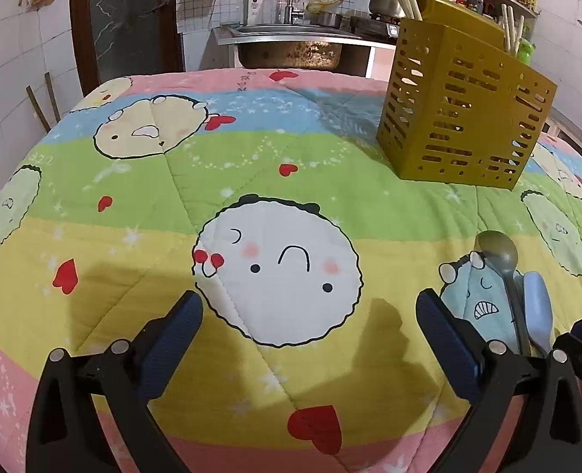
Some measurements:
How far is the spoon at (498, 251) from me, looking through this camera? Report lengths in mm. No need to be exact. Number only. 147
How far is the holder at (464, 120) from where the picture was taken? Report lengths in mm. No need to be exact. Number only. 154
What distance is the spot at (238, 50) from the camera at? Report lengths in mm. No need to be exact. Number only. 765
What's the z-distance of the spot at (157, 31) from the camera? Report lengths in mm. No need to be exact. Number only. 922
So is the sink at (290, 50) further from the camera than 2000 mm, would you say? no
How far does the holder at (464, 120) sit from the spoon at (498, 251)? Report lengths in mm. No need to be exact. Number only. 104
